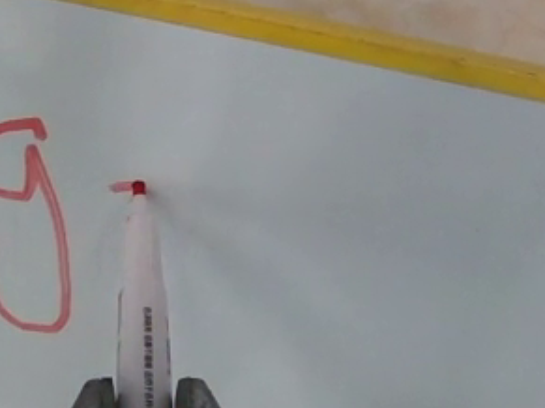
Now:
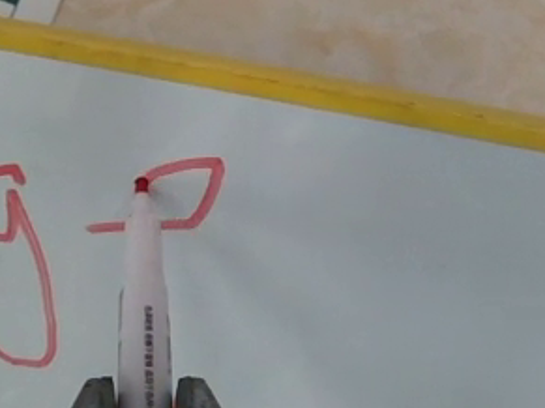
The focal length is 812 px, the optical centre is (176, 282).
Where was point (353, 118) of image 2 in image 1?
[397, 68]
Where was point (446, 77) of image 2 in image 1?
hidden
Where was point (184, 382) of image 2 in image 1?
on the gripper
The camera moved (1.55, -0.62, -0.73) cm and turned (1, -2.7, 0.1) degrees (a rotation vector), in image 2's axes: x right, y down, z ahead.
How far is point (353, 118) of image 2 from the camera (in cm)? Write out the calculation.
Same point in image 1: (397, 68)
Lens distortion: small
With the camera's turn undone = (397, 68) rotated by (-1, 2.7, -0.1) degrees = (437, 80)
Disparity in x = 437 - 353 = 84 px
Pixels from centre = 437 - 176 = 261 px
Depth = (focal length · move right - pixels from centre · move ahead) / disparity = (812 · 1.55 - 261 · (-0.73)) / 84 = (1258.6 - (-190.53)) / 84 = 1449.13 / 84 = 17.3 cm
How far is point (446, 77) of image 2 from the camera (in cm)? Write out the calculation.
Same point in image 1: hidden, so can't triangulate
Depth ≈ 39.8 cm
